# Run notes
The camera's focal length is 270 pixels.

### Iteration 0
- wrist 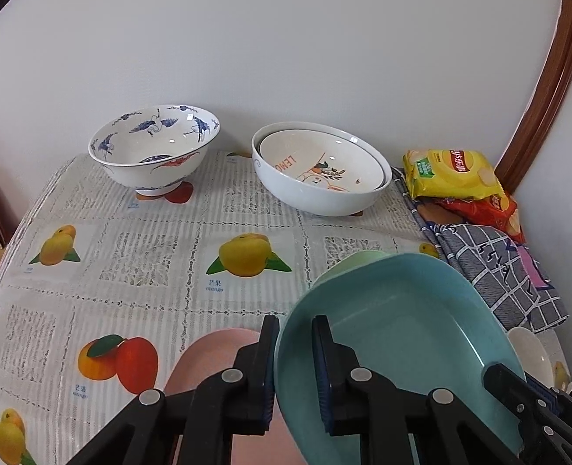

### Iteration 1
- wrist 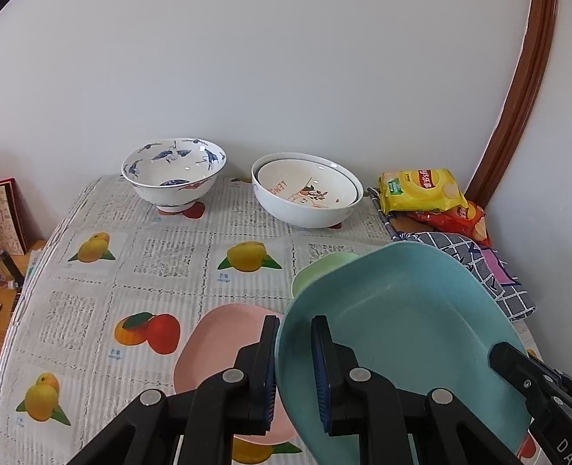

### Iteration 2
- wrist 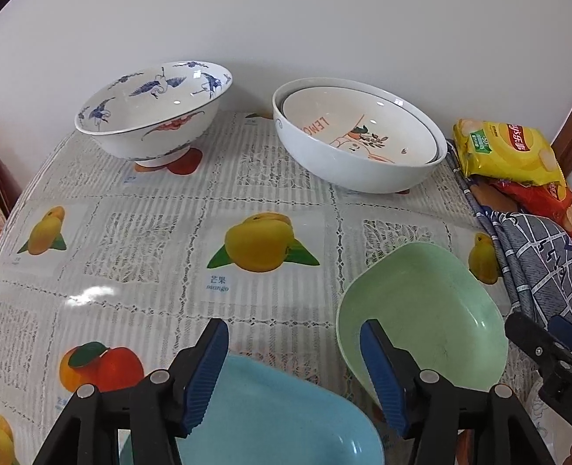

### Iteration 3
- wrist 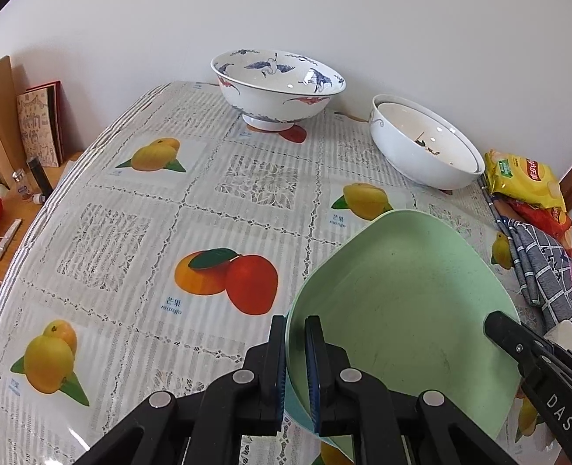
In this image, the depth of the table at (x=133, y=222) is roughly 0.220 meters.
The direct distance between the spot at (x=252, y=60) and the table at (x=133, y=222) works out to 0.301 meters.
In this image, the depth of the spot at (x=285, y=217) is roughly 0.257 meters.
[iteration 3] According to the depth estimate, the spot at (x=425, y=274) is 0.159 meters from the camera.
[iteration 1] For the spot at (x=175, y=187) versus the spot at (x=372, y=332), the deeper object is the spot at (x=175, y=187).
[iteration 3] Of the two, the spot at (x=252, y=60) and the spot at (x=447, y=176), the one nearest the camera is the spot at (x=447, y=176).
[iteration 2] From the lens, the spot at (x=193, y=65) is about 0.286 meters away.
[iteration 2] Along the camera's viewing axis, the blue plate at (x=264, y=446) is 0.124 meters out.
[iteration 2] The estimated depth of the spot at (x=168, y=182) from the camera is 0.261 meters.
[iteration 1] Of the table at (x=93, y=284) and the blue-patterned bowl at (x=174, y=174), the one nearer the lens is the table.
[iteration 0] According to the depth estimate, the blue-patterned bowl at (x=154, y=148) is 0.368 meters from the camera.
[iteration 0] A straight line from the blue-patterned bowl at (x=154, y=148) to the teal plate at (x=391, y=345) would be 0.403 meters long.
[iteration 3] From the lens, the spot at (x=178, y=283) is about 0.197 meters away.
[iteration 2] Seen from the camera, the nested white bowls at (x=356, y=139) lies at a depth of 0.318 meters.
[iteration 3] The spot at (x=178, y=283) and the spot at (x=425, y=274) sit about 0.181 meters from each other.
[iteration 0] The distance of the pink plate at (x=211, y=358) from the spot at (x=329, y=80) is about 0.423 meters.
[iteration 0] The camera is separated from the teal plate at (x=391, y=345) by 0.130 meters.
